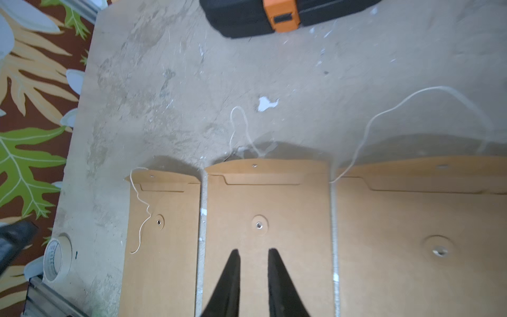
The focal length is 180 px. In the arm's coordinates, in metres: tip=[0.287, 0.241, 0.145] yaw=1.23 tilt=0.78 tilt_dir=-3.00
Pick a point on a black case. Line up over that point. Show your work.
Black case: at (238, 18)
Spot straight below the gripper: (299, 225)
Error right in the picture ≈ -0.063 m
Error up in the picture ≈ 0.258 m
Picture right, in the arm's axes = (cos(yaw), sin(yaw)) = (cos(1.23), sin(1.23)) = (0.334, 0.942)
Picture up, in the arm's axes = (-sin(yaw), cos(yaw)) = (-0.942, 0.334)
Move = error right × picture right + error up × picture up = -0.063 × (0.334, 0.942) + 0.258 × (-0.942, 0.334) = (-0.264, 0.027) m
Target = tip + move = (0.287, 0.241) + (-0.264, 0.027) = (0.023, 0.268) m
Distance to move = √((-0.264)² + 0.027²) = 0.265 m
Lined up to begin with (within 0.02 m)? 0.265 ≥ 0.02, so no
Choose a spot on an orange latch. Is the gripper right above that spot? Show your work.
Orange latch: at (280, 10)
Spot straight below the gripper: (299, 225)
Error right in the picture ≈ -0.004 m
Error up in the picture ≈ 0.246 m
Picture right, in the arm's axes = (cos(yaw), sin(yaw)) = (cos(1.23), sin(1.23)) = (0.334, 0.942)
Picture up, in the arm's axes = (-sin(yaw), cos(yaw)) = (-0.942, 0.334)
Move = error right × picture right + error up × picture up = -0.004 × (0.334, 0.942) + 0.246 × (-0.942, 0.334) = (-0.233, 0.078) m
Target = tip + move = (0.287, 0.241) + (-0.233, 0.078) = (0.054, 0.319) m
Distance to move = √((-0.233)² + 0.078²) = 0.246 m
Lined up (within 0.02 m)? 0.246 ≥ 0.02, so no
